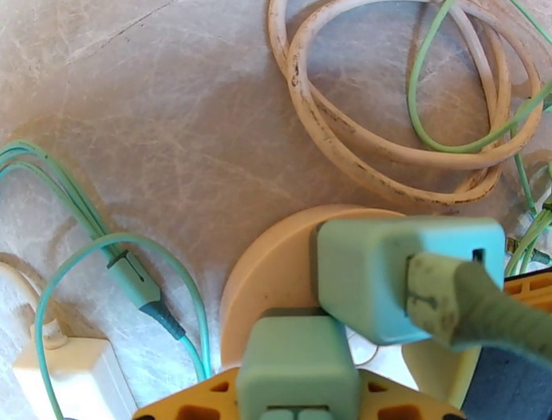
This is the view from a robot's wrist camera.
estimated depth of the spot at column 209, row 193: 0.129 metres.
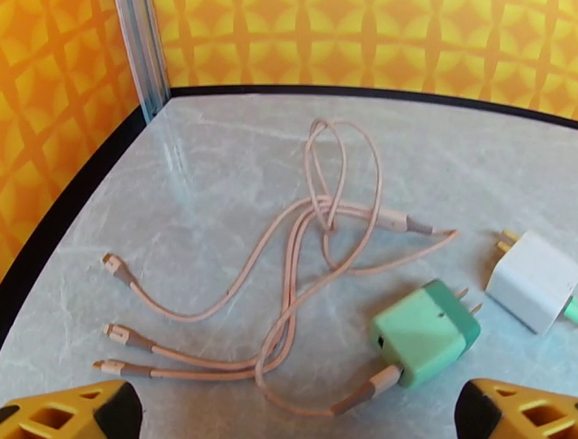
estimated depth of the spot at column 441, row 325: 0.161 metres.
